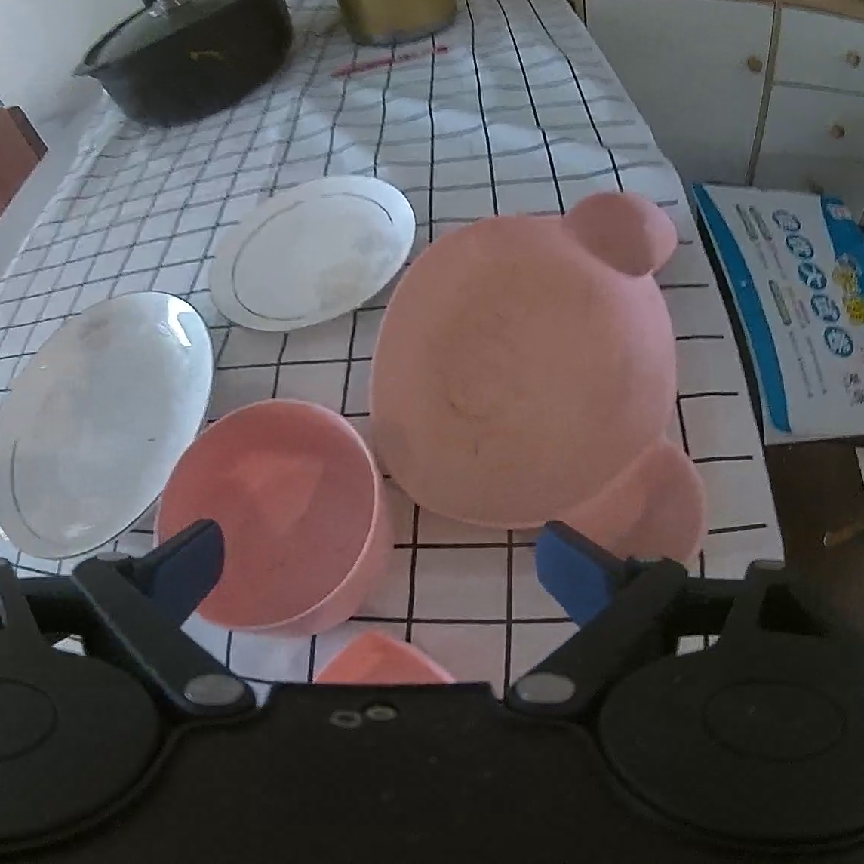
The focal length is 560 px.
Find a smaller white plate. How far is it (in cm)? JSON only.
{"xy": [311, 253], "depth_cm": 40.5}
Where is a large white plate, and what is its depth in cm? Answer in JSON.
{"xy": [99, 422], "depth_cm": 37.1}
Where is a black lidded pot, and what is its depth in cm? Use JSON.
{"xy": [192, 44], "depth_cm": 49.6}
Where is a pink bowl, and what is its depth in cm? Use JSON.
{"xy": [273, 502], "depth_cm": 30.1}
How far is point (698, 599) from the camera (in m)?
0.07
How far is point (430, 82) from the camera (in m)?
0.51
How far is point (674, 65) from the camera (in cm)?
60.9
